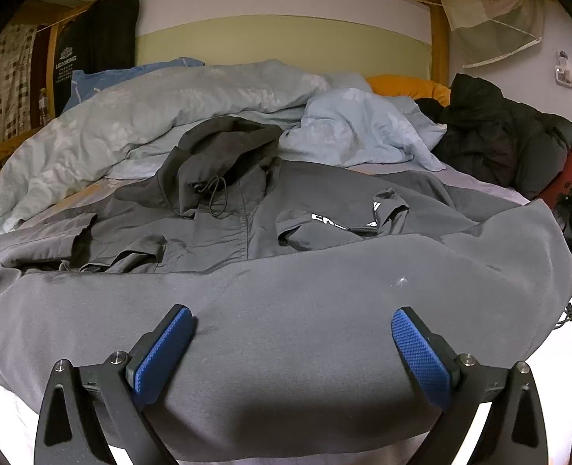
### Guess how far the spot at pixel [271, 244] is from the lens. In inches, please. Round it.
9 inches

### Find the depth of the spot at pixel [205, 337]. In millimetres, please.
105 millimetres

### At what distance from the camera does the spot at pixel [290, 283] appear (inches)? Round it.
5 inches

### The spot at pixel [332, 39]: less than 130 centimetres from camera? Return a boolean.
True

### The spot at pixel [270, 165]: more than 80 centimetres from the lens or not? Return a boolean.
False

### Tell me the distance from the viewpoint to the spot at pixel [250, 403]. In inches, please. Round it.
3 inches

